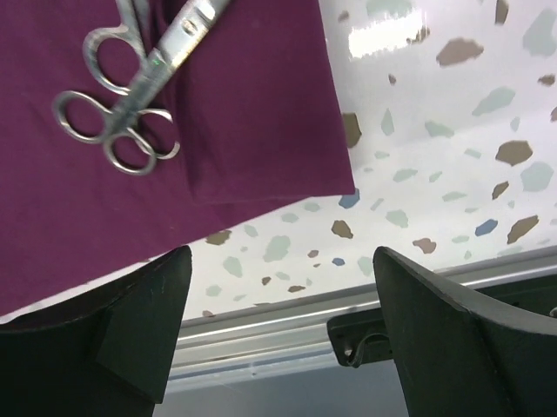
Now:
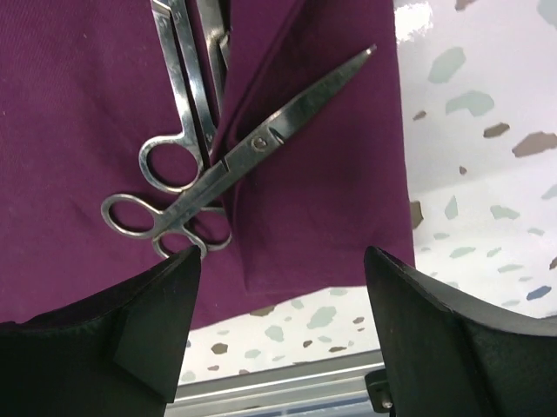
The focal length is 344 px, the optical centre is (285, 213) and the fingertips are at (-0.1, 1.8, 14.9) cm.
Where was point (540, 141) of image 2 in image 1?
[461, 49]
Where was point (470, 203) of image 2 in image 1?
[404, 118]
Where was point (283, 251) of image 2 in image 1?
[226, 159]
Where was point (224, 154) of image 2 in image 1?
[157, 40]
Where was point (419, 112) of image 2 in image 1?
[342, 12]
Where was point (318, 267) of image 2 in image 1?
[266, 185]
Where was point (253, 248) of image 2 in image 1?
[196, 151]
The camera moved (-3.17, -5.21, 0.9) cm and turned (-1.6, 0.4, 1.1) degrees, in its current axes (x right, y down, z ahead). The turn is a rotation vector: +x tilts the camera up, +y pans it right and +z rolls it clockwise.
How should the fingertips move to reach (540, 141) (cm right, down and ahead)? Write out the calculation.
Same point in image 1: (461, 49)
Lens distortion: small
Without the rotation = (461, 49) rotated by (1.6, -0.4, -1.1) degrees = (457, 34)
Disparity in y = 34 - 141 = -107 px
Pixels from centre = 34 - 213 = -179 px
Depth = (focal length × move down - pixels from centre × move ahead) / disparity = (344 × (-5.21) - (-179) × 0.9) / (-107) = (-1792.24 - (-161.1)) / (-107) = -1631.14 / (-107) = 15.2 cm
Right of the camera ≈ 11.5 cm
Down from the camera ≈ -3.3 cm
Offset = (right, down, depth) - fingertips = (11.5, -3.3, 15.2) - (-0.1, 1.8, 14.9) = (11.6, -5.1, 0.3) cm
Would the fingertips close on that exact spot? no
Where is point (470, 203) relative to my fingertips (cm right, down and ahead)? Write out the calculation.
Same point in image 1: (404, 118)
Lens distortion: small
Without the rotation = (404, 118) rotated by (1.6, -0.4, -1.1) degrees = (400, 106)
Disparity in y = 106 - 203 = -97 px
Pixels from centre = 106 - 213 = -107 px
Depth = (focal length × move down - pixels from centre × move ahead) / disparity = (344 × (-5.21) - (-107) × 0.9) / (-97) = (-1792.24 - (-96.3)) / (-97) = -1695.94 / (-97) = 17.5 cm
Right of the camera = (x - centre x) × depth / focal length = (470 - 285) × 17.5 / 344 = 9.4 cm
Down from the camera = (y - centre y) × depth / focal length = (203 - 213) × 17.5 / 344 = -0.5 cm
Offset = (right, down, depth) - fingertips = (9.4, -0.5, 17.5) - (-0.1, 1.8, 14.9) = (9.5, -2.3, 2.6) cm
Would the fingertips close on that exact spot? no
